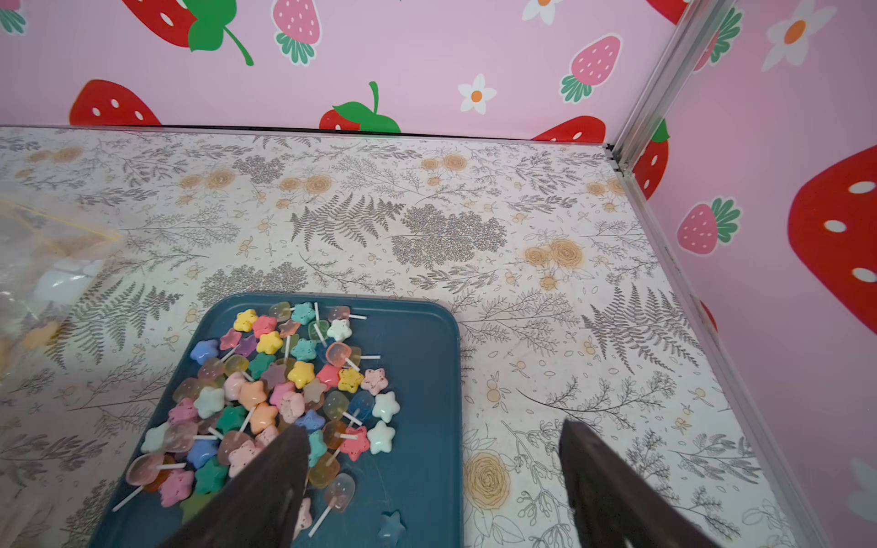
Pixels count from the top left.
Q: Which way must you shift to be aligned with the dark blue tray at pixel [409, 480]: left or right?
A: Left
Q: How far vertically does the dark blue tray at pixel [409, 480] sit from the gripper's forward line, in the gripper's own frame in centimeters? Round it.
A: 18 centimetres down
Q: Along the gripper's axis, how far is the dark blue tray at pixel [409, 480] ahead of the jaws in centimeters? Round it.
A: Roughly 9 centimetres
